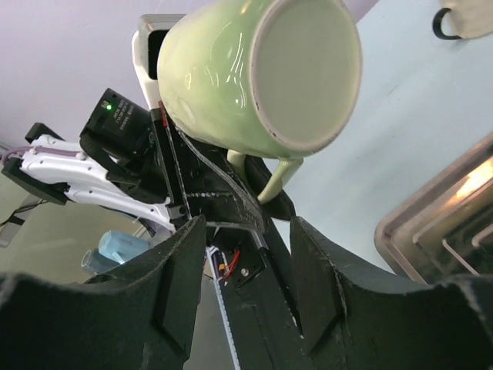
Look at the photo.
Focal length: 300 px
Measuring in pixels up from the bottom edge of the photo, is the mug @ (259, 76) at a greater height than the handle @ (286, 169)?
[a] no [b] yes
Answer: b
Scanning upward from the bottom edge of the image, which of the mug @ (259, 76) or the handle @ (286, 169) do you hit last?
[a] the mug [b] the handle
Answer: a
